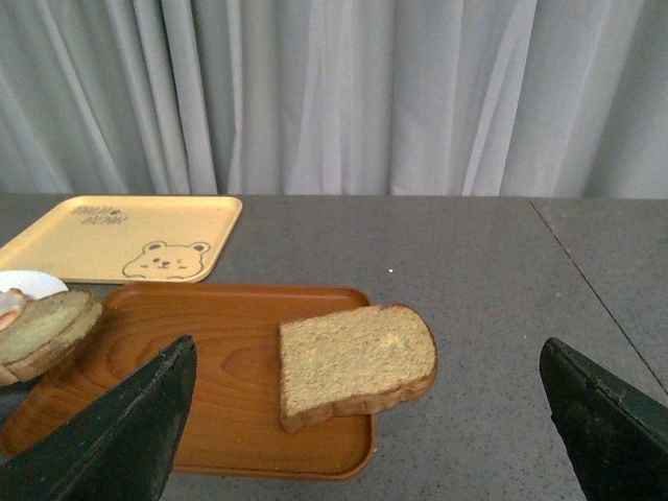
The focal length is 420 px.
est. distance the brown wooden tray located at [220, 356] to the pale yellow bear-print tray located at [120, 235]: 13 inches
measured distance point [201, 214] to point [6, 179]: 16 inches
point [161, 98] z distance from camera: 25 inches
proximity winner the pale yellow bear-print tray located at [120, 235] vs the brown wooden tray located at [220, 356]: the brown wooden tray
